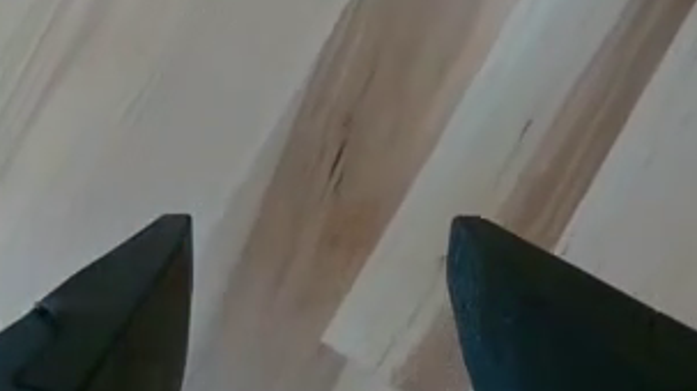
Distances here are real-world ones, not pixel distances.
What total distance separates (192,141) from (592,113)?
119 mm

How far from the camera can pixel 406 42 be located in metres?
0.224

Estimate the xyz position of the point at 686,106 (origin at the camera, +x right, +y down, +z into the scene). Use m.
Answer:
(0.097, -0.026, 0.225)

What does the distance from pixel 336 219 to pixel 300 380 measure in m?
0.048

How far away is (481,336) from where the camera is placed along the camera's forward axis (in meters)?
0.098

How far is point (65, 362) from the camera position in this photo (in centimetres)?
6.3

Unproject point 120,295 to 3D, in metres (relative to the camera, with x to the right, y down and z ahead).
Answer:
(-0.024, 0.010, 0.076)

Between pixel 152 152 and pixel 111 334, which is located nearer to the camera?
pixel 111 334

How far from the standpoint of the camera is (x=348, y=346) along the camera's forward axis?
8.85 inches

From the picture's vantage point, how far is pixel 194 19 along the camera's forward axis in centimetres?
22.3

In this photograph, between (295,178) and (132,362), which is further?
(295,178)

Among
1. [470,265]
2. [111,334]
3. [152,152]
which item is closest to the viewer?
[111,334]

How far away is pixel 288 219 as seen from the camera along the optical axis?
224 millimetres

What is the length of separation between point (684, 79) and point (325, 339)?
12.9 cm

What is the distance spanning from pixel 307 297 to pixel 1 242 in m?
0.096

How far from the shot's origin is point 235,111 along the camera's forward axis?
0.735 feet

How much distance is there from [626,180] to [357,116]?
0.079m

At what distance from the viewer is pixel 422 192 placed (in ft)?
0.737

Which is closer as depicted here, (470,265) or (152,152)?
(470,265)

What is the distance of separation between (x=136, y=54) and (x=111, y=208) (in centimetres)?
4.8

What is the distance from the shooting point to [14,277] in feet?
0.734

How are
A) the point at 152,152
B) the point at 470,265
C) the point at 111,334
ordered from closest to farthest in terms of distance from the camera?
the point at 111,334, the point at 470,265, the point at 152,152

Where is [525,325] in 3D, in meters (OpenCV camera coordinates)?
(0.019, 0.014, 0.087)
